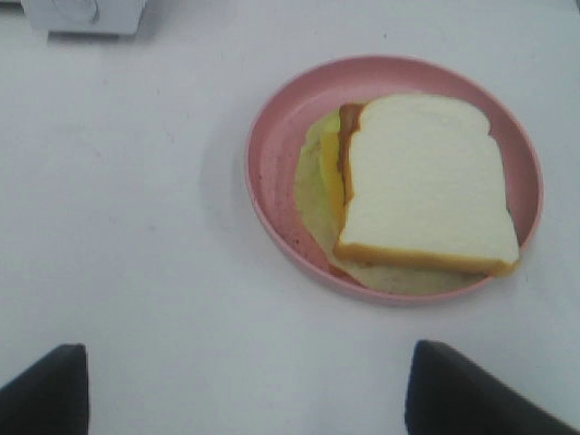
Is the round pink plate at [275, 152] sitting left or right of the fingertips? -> right
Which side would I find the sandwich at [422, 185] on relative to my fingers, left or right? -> right
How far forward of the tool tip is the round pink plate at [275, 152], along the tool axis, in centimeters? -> 32.3
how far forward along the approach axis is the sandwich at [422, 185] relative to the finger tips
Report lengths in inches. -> 9.6
